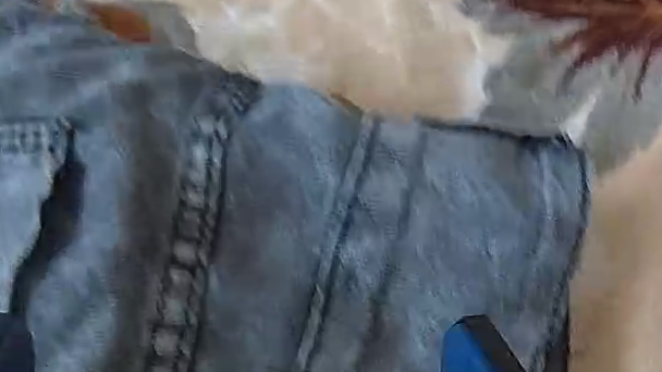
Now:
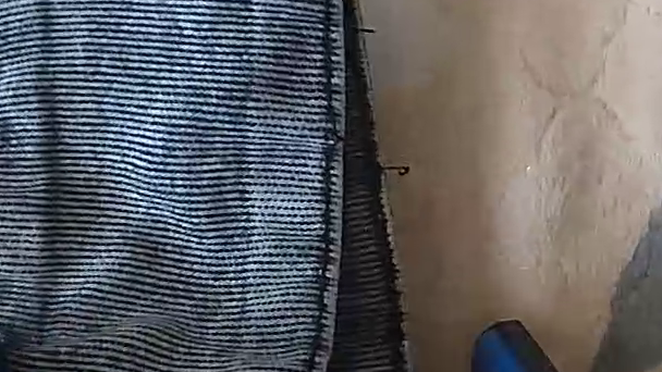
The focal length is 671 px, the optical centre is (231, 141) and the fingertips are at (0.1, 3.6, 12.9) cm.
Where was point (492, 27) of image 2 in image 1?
[638, 275]
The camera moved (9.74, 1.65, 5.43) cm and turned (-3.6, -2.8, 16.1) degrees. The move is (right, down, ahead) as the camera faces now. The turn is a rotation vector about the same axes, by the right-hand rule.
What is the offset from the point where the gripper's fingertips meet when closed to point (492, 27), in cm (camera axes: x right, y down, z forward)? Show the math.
Same point in image 1: (638, 275)
Lens distortion: too large to triangulate
Depth by eye ≈ 13.7 cm
Right of the camera ≈ 5.7 cm
Down from the camera ≈ -2.5 cm
Offset = (right, down, depth) - fingertips = (5.7, -2.5, 13.7) - (0.1, 3.6, 12.9) = (5.6, -6.1, 0.8) cm
Would the fingertips close on that exact spot? no
